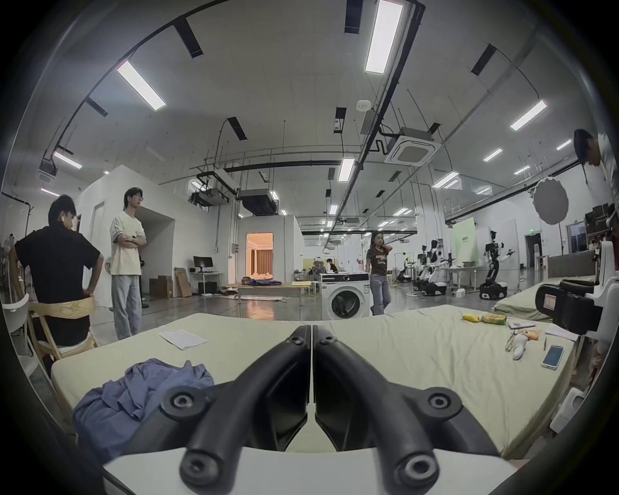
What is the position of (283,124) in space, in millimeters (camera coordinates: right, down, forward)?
(-830, -3903, 4914)

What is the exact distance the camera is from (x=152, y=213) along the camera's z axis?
3.79m

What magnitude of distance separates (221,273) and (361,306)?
18.219 feet

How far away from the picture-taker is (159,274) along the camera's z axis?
4.25 meters

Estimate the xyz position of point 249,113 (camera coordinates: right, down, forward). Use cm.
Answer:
(-178.9, -396.6, 425.1)

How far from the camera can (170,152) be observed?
17.183 ft

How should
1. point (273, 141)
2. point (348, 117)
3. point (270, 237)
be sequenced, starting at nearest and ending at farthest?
1. point (348, 117)
2. point (273, 141)
3. point (270, 237)

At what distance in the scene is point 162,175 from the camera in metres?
6.32

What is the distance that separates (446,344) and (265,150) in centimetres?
729.0

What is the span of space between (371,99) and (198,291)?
7877mm

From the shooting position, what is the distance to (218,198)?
585.4cm

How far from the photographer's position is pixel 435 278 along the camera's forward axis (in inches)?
170.86

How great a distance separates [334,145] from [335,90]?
8.048 ft

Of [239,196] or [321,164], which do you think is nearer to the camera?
[321,164]

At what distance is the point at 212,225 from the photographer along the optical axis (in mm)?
6496

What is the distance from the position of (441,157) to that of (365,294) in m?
7.69

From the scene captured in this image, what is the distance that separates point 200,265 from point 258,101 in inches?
205.62

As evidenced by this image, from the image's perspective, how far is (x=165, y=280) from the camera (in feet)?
13.25

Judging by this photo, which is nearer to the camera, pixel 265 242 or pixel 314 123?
pixel 314 123

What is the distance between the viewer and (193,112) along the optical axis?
3719 mm

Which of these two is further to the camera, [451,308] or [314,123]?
[314,123]

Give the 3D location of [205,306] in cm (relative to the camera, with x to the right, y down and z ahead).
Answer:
(-248.8, 140.4, 377.2)

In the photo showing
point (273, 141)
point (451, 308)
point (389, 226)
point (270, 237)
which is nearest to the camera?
point (451, 308)
